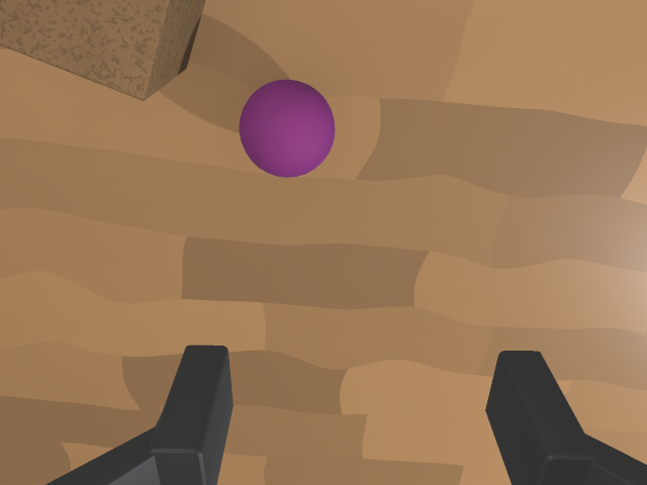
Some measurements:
camera-to-ball near 287,128 distance ... 21.0 cm
measured depth of the point at 424,380 ... 33.0 cm
3D distance between the ball near 287,128 and the point at 501,344 ... 19.7 cm
the point at 86,219 depth value ... 27.3 cm
the point at 634,304 camera range ... 30.5 cm
the point at 178,189 range from camera ... 26.6 cm
the point at 276,371 distance from viewpoint ... 32.4 cm
